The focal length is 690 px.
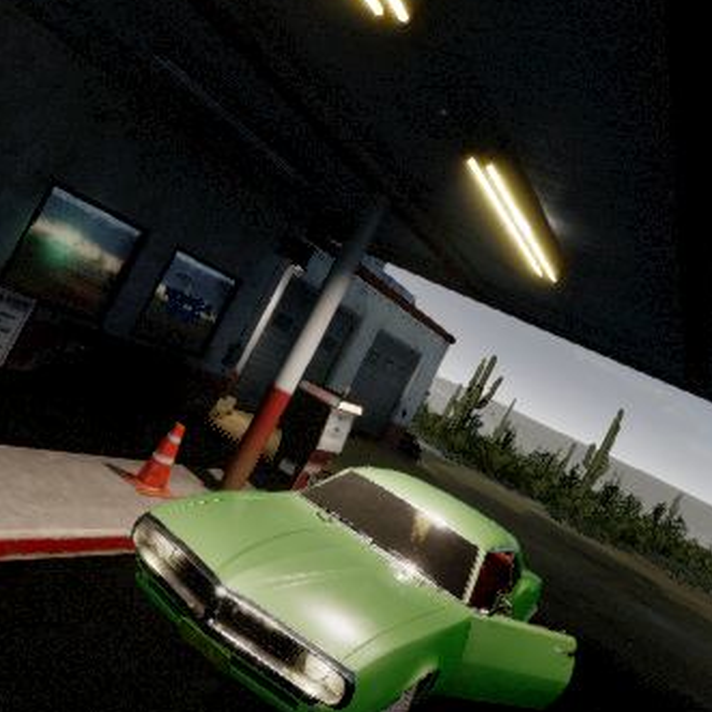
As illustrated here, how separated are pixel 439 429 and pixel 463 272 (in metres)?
40.5

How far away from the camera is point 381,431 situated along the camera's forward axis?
22.1m

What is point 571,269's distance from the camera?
304 inches

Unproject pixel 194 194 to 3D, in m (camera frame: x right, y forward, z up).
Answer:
(-2.41, 10.80, 2.48)

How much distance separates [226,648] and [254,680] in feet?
0.81

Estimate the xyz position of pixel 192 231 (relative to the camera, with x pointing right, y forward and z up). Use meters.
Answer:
(-2.50, 11.07, 1.97)

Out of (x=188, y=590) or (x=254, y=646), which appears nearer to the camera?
(x=254, y=646)

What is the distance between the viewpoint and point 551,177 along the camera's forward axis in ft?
17.7

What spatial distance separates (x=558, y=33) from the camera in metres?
3.48

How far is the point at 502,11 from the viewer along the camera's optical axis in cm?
356

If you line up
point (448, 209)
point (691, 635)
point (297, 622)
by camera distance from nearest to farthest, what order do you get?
point (297, 622) → point (448, 209) → point (691, 635)

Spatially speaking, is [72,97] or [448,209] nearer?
[448,209]

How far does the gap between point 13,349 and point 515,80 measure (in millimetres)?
7235

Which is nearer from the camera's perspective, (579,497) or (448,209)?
(448,209)

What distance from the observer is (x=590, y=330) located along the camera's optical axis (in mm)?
10269

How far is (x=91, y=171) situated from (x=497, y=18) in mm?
7060

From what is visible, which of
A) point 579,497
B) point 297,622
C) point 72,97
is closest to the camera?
point 297,622

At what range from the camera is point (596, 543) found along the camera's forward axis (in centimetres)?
3149

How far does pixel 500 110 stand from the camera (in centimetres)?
471

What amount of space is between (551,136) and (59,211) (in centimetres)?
692

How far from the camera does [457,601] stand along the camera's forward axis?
5.24 metres

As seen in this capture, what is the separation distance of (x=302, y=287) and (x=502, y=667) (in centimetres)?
1133

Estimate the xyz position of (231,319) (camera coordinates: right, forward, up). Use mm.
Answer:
(-2172, 12645, 664)
